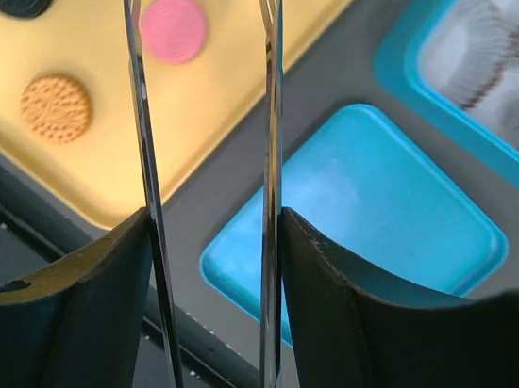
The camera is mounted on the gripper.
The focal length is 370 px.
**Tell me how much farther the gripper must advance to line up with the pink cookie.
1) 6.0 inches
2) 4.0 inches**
1

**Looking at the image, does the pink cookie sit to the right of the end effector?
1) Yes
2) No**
2

